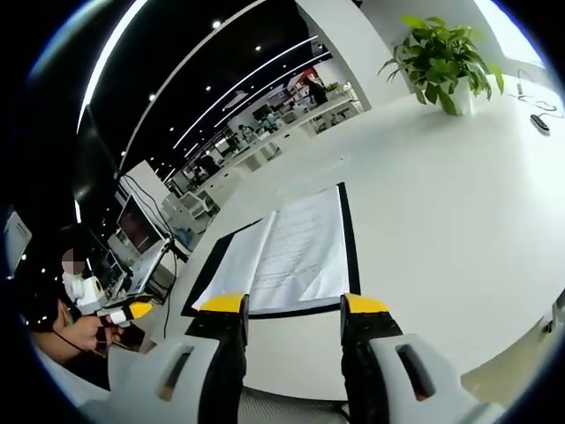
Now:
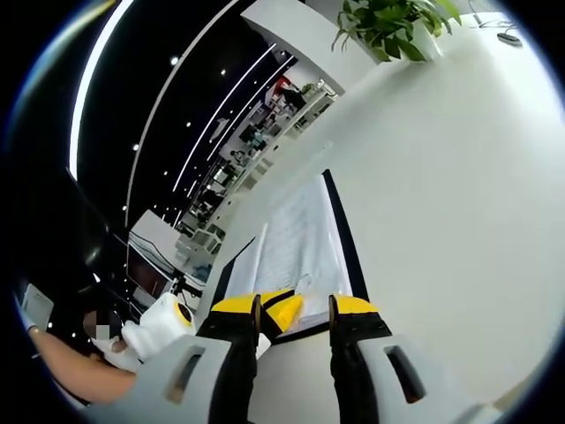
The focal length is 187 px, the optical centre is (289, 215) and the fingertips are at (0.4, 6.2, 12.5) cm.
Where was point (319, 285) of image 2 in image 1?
[324, 277]
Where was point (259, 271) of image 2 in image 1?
[264, 253]
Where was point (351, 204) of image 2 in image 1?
[360, 220]
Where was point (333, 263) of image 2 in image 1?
[338, 263]
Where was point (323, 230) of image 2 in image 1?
[333, 235]
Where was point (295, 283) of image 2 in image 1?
[300, 271]
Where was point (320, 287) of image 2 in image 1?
[324, 279]
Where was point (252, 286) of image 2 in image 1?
[256, 265]
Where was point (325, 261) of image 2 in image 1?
[331, 260]
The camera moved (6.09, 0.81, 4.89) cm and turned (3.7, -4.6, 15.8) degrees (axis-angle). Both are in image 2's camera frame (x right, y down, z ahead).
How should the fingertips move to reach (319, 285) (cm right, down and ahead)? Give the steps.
In image 1: (324, 277)
Lens distortion: small
With the camera's turn undone = (324, 277) rotated by (-3.7, 4.6, -15.8) degrees = (359, 277)
Parallax in x = 359 - 319 = 40 px
Pixels from centre = 359 - 289 = 70 px
Depth = (focal length · move right - pixels from centre · move ahead) / parallax = (187 · 6.09 - 70 · 4.89) / 40 = (1138.83 - 342.3) / 40 = 796.53 / 40 = 19.9 cm
Right of the camera ≈ 3.3 cm
Down from the camera ≈ 7.9 cm
Offset = (right, down, depth) - fingertips = (3.3, 7.9, 19.9) - (0.4, 6.2, 12.5) = (2.9, 1.7, 7.4) cm
Would closing now pinch that exact spot? no
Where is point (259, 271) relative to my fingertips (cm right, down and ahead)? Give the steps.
In image 1: (264, 253)
Lens distortion: small
With the camera's turn undone = (264, 253) rotated by (-3.7, 4.6, -15.8) degrees = (292, 269)
Parallax in x = 292 - 259 = 33 px
Pixels from centre = 292 - 289 = 3 px
Depth = (focal length · move right - pixels from centre · move ahead) / parallax = (187 · 6.09 - 3 · 4.89) / 33 = (1138.83 - 14.67) / 33 = 1124.16 / 33 = 34.1 cm
Right of the camera ≈ -5.7 cm
Down from the camera ≈ 10.6 cm
Offset = (right, down, depth) - fingertips = (-5.7, 10.6, 34.1) - (0.4, 6.2, 12.5) = (-6.1, 4.4, 21.6) cm
Would closing now pinch that exact spot? no
